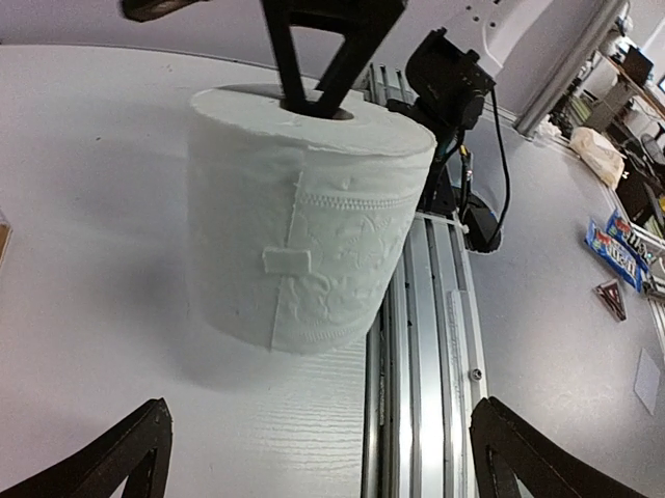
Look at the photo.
distance camera to the surface at (169, 389): 8.9 in
sensor-to-surface at (398, 91) distance: 20.0 in
farther from viewpoint the surface at (329, 158) vs the surface at (82, 53): the surface at (82, 53)
farthest of the surface at (496, 289) and the surface at (431, 411): the surface at (496, 289)
the surface at (347, 199) depth (from camera): 4.9 in
